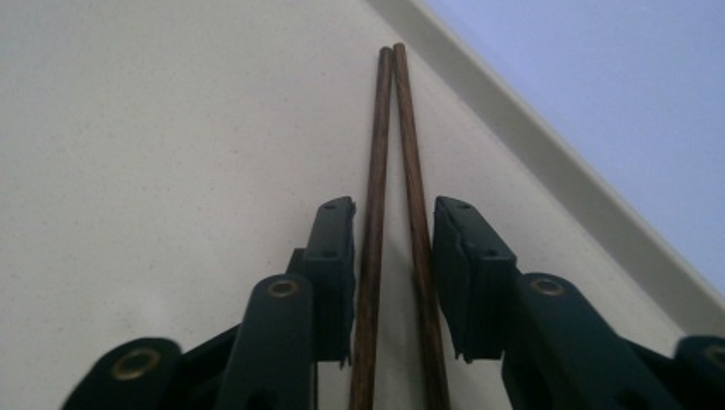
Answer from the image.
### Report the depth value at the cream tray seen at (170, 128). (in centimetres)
12.5 centimetres

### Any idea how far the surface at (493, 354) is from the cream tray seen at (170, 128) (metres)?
0.118 metres

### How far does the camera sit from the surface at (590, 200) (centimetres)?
10.9 centimetres

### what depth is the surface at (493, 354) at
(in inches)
2.9 inches

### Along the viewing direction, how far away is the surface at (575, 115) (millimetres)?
131 millimetres

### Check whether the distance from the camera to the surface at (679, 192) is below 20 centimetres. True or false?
true

